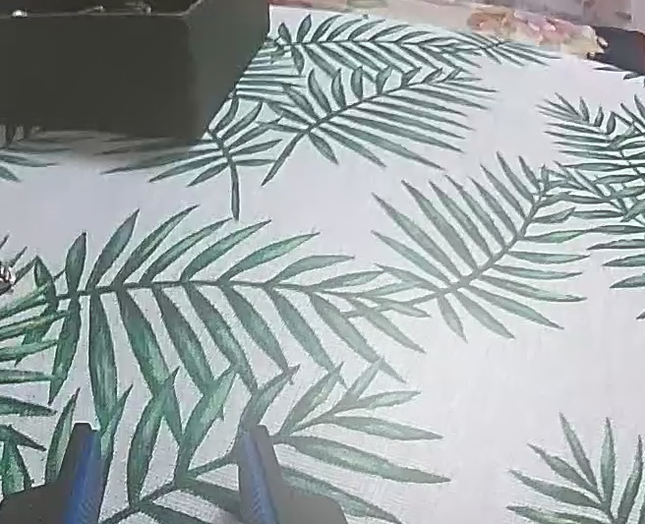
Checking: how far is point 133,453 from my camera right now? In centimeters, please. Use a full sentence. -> Point 133,453 is at a depth of 13.7 cm.
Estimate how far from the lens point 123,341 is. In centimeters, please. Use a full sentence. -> The distance from the camera to point 123,341 is 16.3 cm.
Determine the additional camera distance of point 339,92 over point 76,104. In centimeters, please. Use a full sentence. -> Seen from the camera, point 339,92 lies further off than point 76,104 by about 4.7 cm.
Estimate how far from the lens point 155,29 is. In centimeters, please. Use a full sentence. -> Point 155,29 has a depth from the camera of 20.9 cm.
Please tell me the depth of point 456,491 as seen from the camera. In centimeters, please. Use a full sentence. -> Relative to the camera, point 456,491 sits at a depth of 13.8 cm.
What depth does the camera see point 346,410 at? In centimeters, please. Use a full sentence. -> From the look of it, point 346,410 is 15.3 cm from the camera.
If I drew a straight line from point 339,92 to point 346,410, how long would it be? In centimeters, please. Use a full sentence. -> As the crow flies, point 339,92 to point 346,410 is 17.7 cm.
